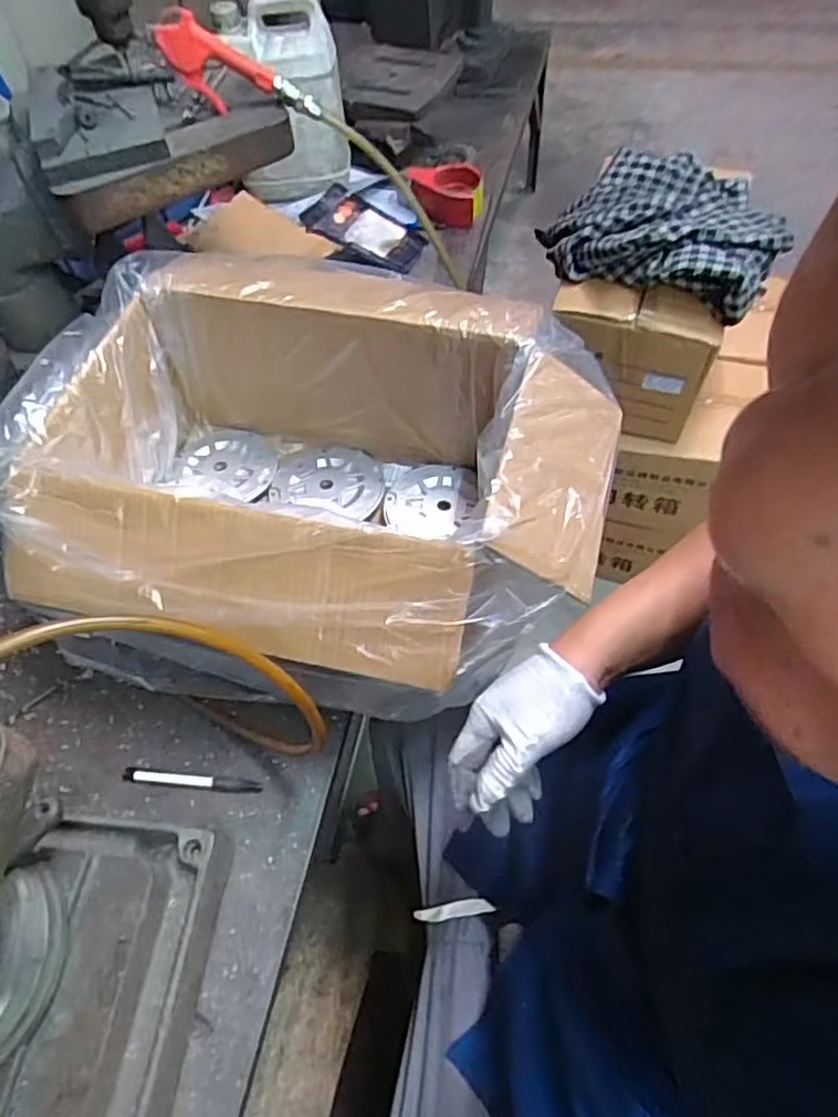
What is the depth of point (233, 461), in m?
0.877
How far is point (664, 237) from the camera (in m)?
1.012
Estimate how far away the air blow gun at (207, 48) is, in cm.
75.9
